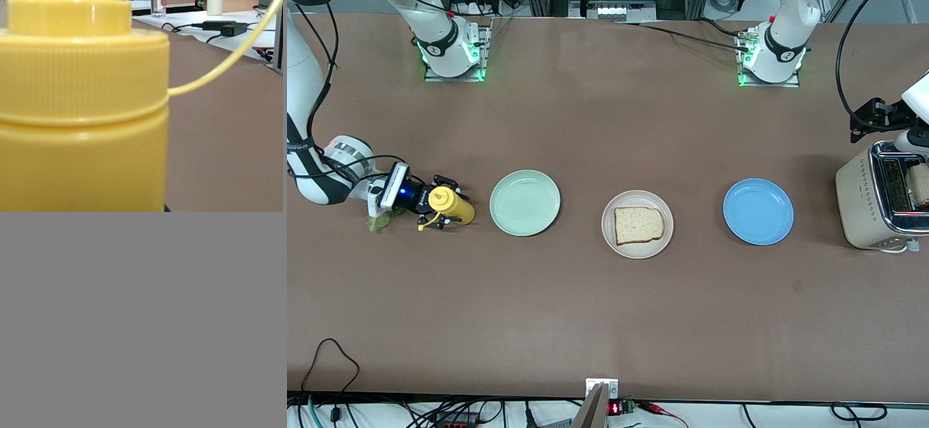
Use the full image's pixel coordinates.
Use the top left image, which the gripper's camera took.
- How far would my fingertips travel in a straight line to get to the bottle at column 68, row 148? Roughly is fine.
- The gap is 4 in.
